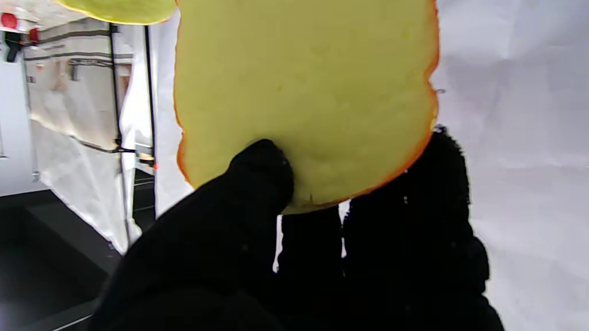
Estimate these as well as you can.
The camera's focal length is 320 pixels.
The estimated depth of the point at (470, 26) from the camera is 0.619 metres.
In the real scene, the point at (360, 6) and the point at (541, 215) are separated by 0.550 metres, point to point.
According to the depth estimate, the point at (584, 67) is 0.490 metres from the camera.
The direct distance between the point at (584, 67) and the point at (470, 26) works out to 0.211 metres.
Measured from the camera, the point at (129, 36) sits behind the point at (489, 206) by 0.820 metres.
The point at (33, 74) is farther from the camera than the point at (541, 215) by 2.077 metres.
